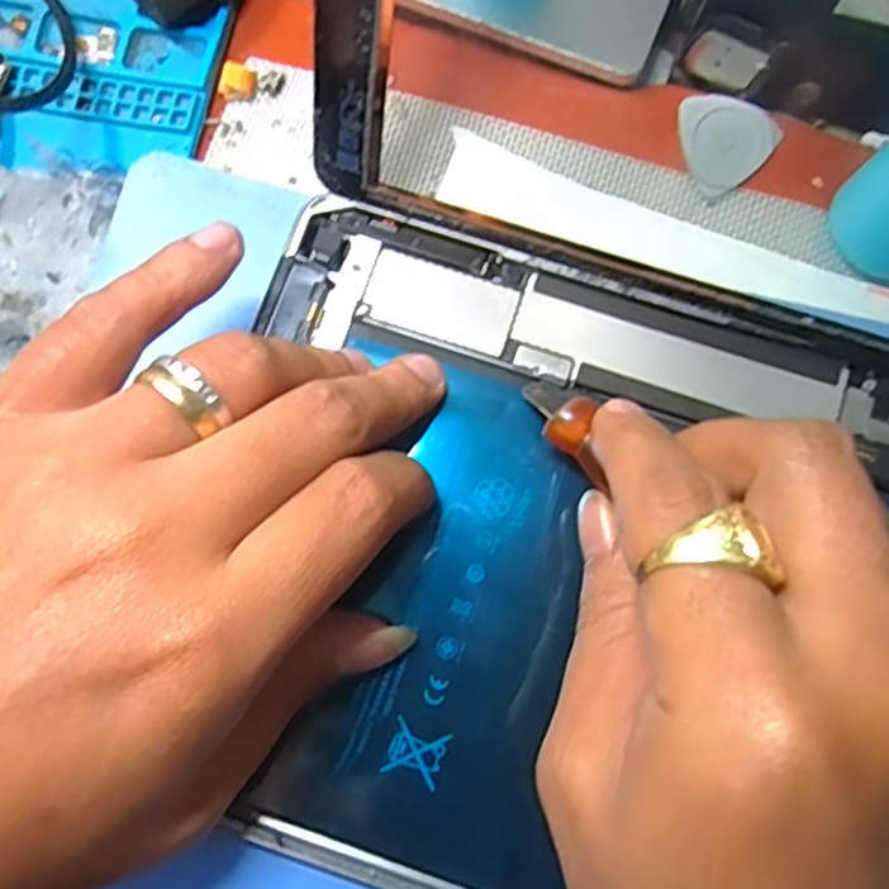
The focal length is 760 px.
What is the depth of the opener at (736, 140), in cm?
22.9
